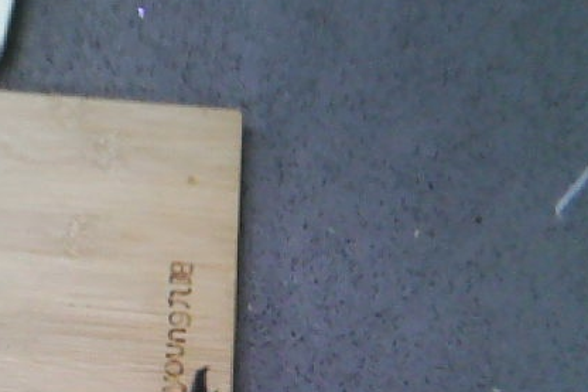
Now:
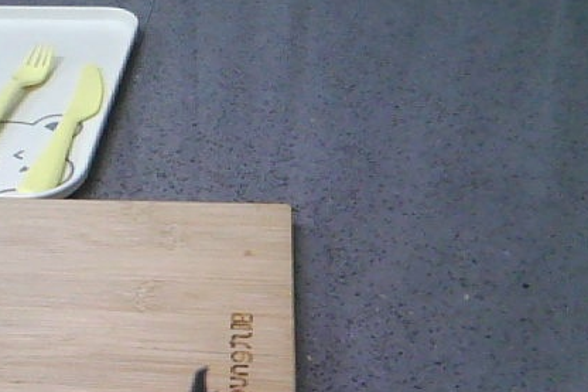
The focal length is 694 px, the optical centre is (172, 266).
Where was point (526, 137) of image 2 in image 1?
[512, 11]
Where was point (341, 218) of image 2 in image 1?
[297, 121]
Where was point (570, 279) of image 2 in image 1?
[525, 212]
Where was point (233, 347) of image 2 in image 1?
[171, 306]
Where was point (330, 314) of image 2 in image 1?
[275, 252]
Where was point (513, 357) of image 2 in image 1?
[454, 308]
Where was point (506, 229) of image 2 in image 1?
[471, 144]
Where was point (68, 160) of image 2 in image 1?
out of view
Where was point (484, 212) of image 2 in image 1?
[451, 119]
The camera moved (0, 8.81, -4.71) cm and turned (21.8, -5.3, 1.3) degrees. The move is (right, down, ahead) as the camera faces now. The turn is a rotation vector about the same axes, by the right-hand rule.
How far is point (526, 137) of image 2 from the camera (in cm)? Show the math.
Match in image 1: (512, 11)
Lens distortion: small
With the camera's turn undone = (512, 11) rotated by (-21.8, 5.3, -1.3) degrees = (567, 272)
Shift in y = 272 − 137 = 135 px
Pixels from centre = 272 − 266 = 6 px
Depth = (focal length × move down − pixels from centre × move ahead) ÷ shift = (694 × 8.81 − 6 × (-4.71)) ÷ 135 = (6114.14 − (-28.26)) ÷ 135 = 6142.4 ÷ 135 = 45.5 cm
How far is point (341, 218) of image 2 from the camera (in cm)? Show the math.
Match in image 1: (297, 121)
Lens distortion: small
With the camera's turn undone = (297, 121) rotated by (-21.8, 5.3, -1.3) degrees = (364, 385)
Shift in y = 385 − 218 = 167 px
Pixels from centre = 385 − 266 = 119 px
Depth = (focal length × move down − pixels from centre × move ahead) ÷ shift = (694 × 8.81 − 119 × (-4.71)) ÷ 167 = (6114.14 − (-560.49)) ÷ 167 = 6674.63 ÷ 167 = 40.0 cm
